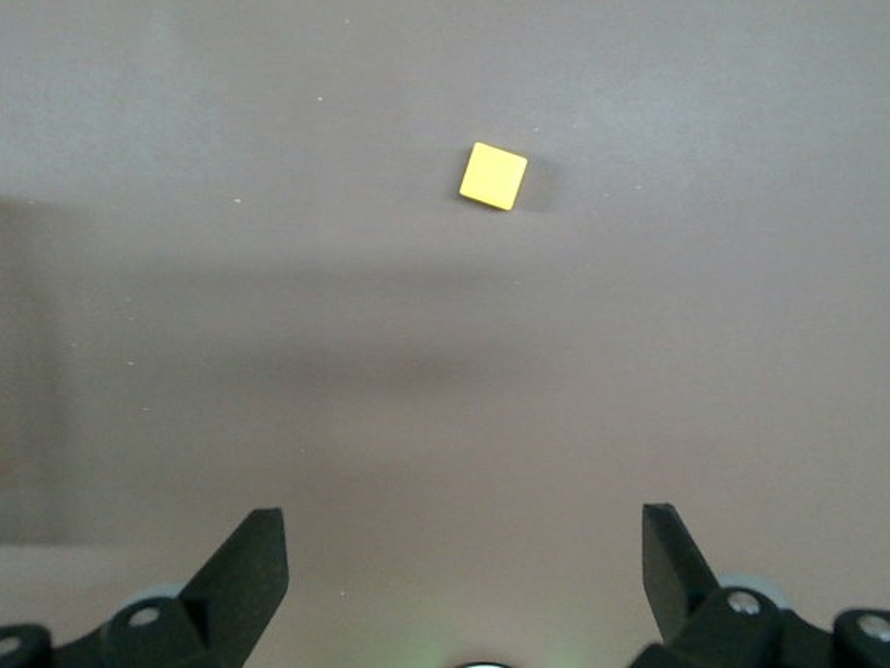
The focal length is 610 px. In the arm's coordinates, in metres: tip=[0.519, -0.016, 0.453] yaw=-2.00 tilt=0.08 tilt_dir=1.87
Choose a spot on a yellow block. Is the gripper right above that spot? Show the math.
Yellow block: pixel (491, 182)
Where the gripper would land: (516, 277)
Gap right in the picture: about -0.022 m
Gap up in the picture: about 0.096 m
Picture right, in the arm's axes = (cos(yaw), sin(yaw)) = (cos(-2.00), sin(-2.00)) = (-0.416, -0.909)
Picture up, in the arm's axes = (-sin(yaw), cos(yaw)) = (0.909, -0.416)
Move = gap right * picture right + gap up * picture up = -0.022 * (-0.416, -0.909) + 0.096 * (0.909, -0.416) = (0.096, -0.020) m
Goal = tip + move = (0.519, -0.016) + (0.096, -0.020) = (0.615, -0.036) m
Distance to move = sqrt(0.096^2 + (-0.020)^2) = 0.098 m
Lined up (within 0.02 m)? 0.098 >= 0.02, so no
